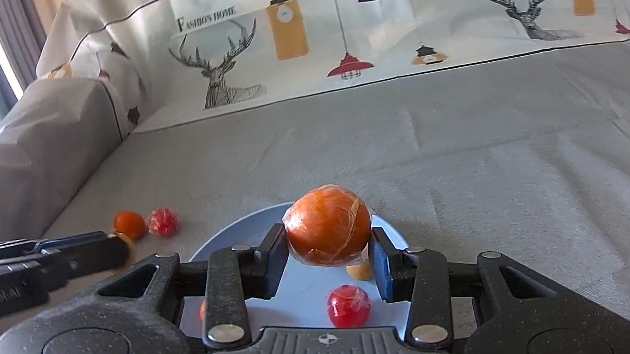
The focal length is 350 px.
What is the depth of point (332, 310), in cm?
21.5
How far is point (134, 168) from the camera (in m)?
0.483
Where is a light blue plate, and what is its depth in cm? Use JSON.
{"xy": [300, 302], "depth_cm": 25.2}
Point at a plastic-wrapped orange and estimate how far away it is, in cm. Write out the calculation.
Position in the image: (328, 225)
Opposite edges: (318, 188), (339, 265)
Size in the image = sqrt((339 - 318)^2 + (265 - 188)^2) = 80 px
Actual size ≈ 3.3 cm
Depth = focal length * actual size / size in the image = 350 * 3.3 / 80 = 14.4 cm
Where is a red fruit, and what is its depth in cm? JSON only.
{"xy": [348, 303], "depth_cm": 21.3}
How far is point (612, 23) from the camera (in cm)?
51.3
